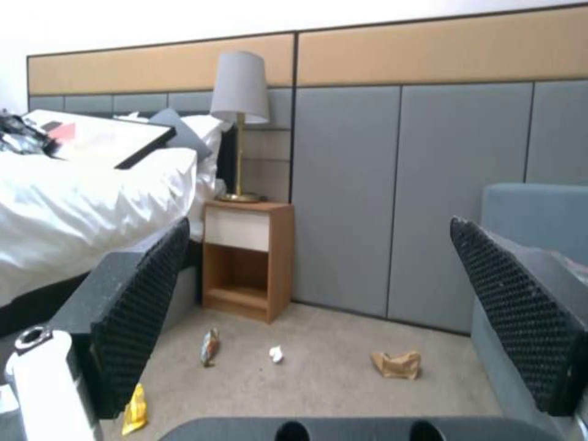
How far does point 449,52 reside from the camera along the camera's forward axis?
4.544 feet

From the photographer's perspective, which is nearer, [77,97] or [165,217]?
[165,217]

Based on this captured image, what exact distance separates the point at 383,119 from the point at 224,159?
0.905 m

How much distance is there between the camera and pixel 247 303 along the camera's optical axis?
154.5cm

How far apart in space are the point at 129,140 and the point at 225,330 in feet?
2.531

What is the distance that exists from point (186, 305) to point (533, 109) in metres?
1.712

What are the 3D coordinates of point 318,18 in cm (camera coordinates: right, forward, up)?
(12.9, 160.4, 81.6)

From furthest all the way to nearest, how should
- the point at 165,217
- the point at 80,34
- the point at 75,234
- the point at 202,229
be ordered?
the point at 80,34
the point at 202,229
the point at 165,217
the point at 75,234

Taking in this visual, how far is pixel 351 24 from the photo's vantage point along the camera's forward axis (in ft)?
5.076

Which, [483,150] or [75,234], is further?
[483,150]

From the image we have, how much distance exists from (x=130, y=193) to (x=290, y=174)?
2.823ft

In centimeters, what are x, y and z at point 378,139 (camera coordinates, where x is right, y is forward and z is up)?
(42.3, 150.8, 30.4)

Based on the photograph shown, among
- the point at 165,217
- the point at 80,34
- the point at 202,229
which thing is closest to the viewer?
the point at 165,217

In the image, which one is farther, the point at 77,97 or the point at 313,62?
the point at 77,97

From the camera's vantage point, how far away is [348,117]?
1554 mm

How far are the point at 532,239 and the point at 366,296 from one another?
0.750 m

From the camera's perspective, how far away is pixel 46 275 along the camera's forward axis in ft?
2.690

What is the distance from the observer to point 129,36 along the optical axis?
6.640ft

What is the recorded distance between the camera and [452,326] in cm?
146.0

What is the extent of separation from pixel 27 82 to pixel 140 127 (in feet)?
5.821

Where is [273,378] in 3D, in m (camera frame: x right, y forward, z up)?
(-0.077, 1.069, -0.425)

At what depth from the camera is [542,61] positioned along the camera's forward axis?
126.6cm

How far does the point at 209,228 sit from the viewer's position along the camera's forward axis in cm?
153.5
